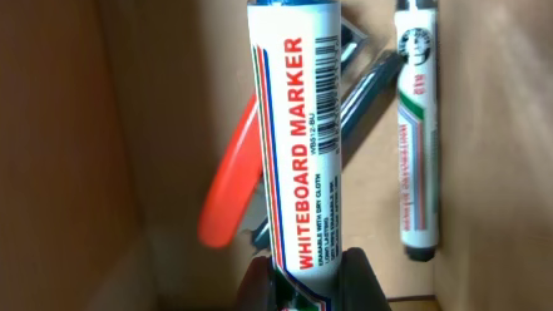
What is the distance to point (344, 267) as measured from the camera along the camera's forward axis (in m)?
0.083

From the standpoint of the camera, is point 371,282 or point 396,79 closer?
point 371,282

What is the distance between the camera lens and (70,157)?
0.490ft

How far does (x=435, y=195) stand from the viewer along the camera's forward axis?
155 mm

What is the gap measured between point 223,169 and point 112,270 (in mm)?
61

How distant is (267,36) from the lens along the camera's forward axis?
6.5 centimetres

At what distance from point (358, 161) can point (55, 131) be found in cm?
11.2

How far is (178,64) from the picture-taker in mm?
166

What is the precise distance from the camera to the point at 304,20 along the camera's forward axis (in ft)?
0.208

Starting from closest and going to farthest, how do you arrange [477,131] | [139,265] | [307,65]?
1. [307,65]
2. [477,131]
3. [139,265]

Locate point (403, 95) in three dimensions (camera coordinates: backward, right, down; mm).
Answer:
(-146, 47, -22)

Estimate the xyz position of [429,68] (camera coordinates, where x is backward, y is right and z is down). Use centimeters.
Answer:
(-14.0, 5.5, -3.1)

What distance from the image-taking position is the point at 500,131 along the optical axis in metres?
0.105

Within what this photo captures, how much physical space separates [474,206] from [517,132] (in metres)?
0.041

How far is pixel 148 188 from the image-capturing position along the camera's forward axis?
18.5cm

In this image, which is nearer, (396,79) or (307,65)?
(307,65)

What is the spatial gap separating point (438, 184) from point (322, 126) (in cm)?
10.4

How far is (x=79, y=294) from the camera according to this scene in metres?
0.152

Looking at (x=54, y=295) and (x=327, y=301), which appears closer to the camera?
(x=327, y=301)

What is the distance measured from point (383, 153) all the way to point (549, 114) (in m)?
0.086

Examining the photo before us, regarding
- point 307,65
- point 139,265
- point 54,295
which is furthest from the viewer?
point 139,265

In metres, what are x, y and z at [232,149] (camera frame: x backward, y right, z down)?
(-0.158, -0.016, -0.002)

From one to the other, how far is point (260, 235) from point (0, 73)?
10.6 cm
